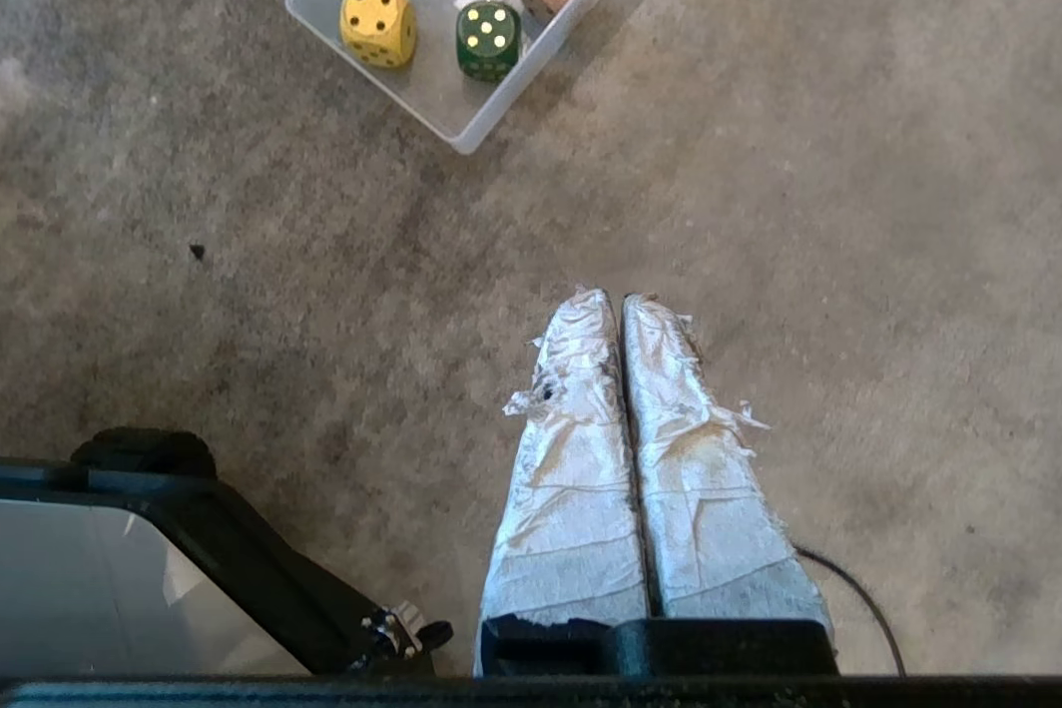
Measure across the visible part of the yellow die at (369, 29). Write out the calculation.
True size ≈ 6.2 cm
Endpoints: (340, 29), (416, 29)
Size in the image = 416 - 340 = 76 px
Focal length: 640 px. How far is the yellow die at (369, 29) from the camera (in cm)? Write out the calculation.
Distance from the camera = focal length · true size / size in the image = 640 · 6.2 / 76 = 52.2 cm
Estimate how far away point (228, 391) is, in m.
0.58
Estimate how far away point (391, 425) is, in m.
0.58
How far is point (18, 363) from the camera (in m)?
0.58
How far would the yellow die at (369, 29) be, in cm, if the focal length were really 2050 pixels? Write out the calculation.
Distance from the camera = focal length · true size / size in the image = 2050 · 6.2 / 76 = 167.2 cm
